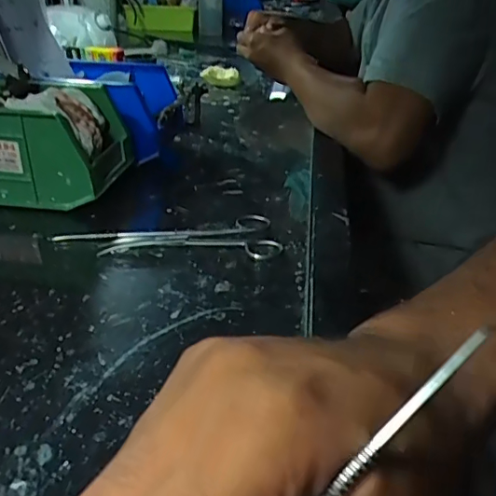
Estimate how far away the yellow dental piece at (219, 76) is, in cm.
86.1
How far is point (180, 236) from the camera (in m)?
0.411
